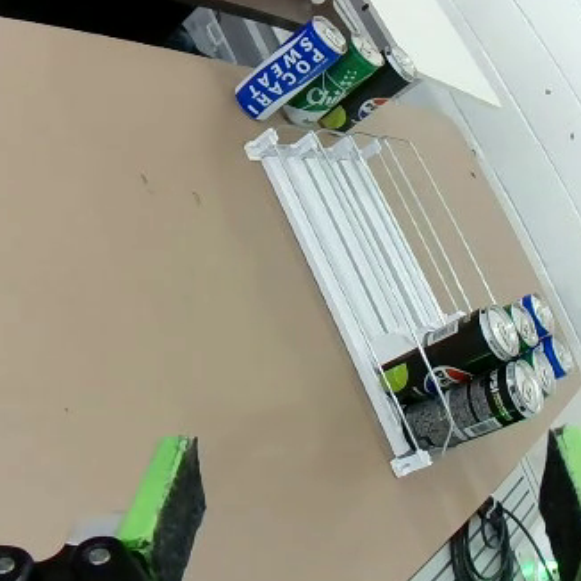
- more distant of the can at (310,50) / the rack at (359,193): the rack
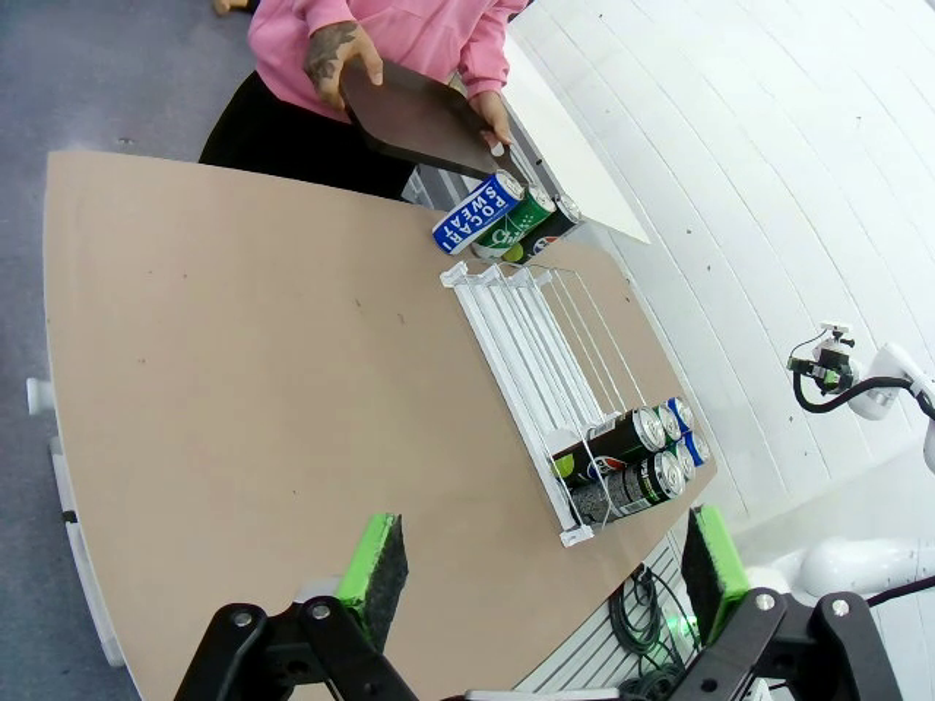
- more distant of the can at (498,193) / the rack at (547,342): the rack
